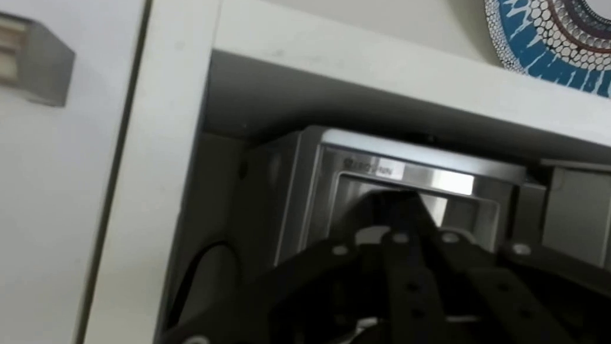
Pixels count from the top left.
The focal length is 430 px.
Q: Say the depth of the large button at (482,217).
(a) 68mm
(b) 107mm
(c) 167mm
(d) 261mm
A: (c)
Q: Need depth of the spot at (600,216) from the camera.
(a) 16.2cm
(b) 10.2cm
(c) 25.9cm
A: (a)
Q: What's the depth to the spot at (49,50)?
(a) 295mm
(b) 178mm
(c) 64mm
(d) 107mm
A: (d)
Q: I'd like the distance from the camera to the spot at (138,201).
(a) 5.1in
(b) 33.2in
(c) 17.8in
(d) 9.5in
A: (a)
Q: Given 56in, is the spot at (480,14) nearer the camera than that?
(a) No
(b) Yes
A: (b)
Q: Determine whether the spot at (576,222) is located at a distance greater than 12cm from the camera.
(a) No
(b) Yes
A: (b)
